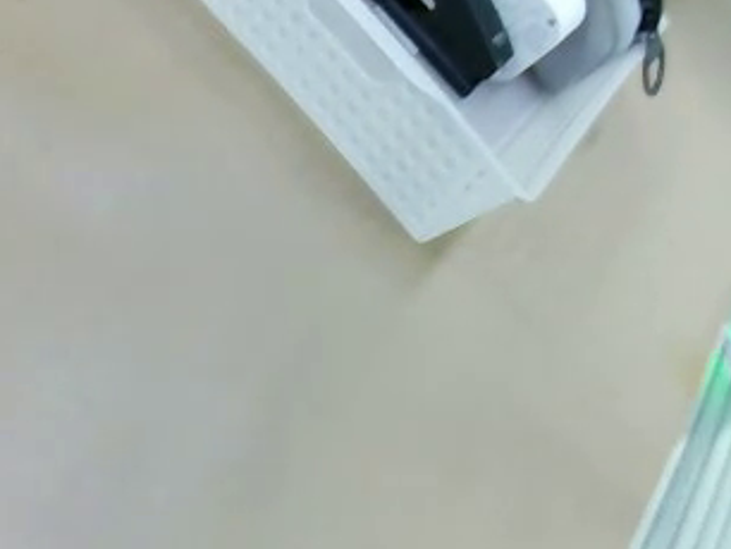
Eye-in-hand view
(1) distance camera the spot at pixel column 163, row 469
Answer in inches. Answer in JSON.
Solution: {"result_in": 12.1}
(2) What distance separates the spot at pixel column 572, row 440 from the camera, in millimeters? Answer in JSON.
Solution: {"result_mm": 448}
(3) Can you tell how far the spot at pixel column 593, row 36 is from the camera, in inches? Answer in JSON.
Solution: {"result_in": 20.4}
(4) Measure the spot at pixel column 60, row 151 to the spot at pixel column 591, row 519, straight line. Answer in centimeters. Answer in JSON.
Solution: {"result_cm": 31.6}
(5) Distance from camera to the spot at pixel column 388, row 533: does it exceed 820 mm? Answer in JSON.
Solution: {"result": false}
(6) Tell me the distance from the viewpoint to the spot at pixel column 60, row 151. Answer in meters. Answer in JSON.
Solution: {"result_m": 0.335}
